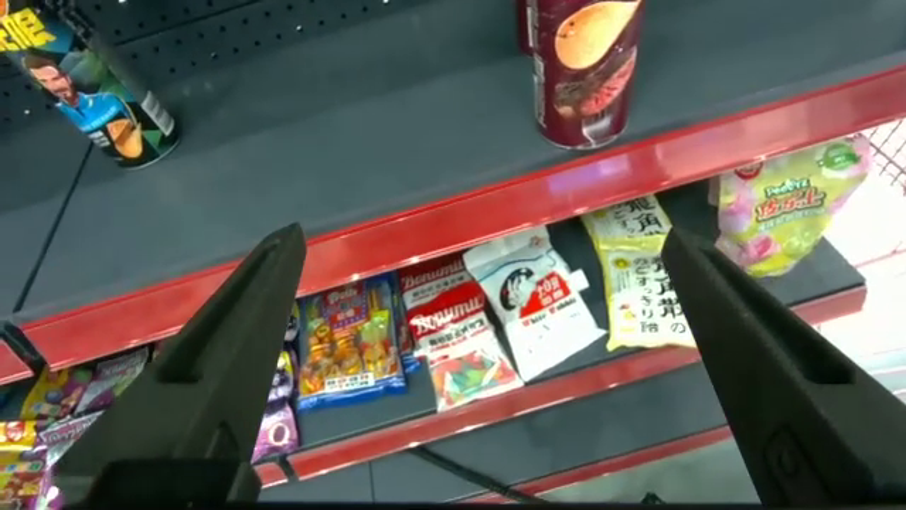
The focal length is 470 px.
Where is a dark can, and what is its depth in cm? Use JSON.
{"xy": [586, 29], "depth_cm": 25.6}
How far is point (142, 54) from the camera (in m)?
0.487
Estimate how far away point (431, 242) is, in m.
0.333
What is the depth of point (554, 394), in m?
0.672
